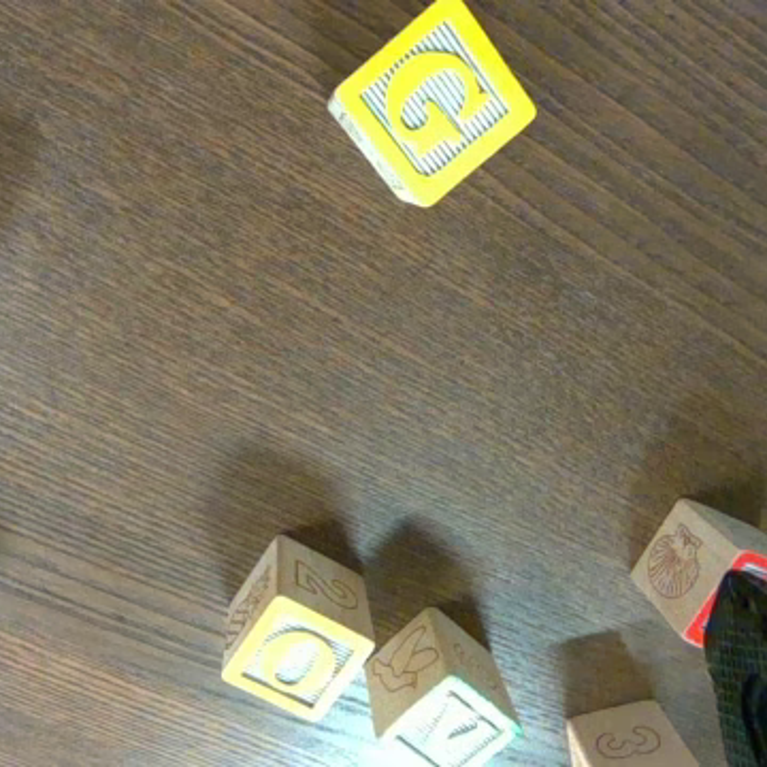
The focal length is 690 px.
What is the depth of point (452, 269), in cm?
18.0
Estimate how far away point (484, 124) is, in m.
0.141
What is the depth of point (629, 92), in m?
0.170
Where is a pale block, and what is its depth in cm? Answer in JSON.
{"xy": [297, 627], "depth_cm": 17.5}
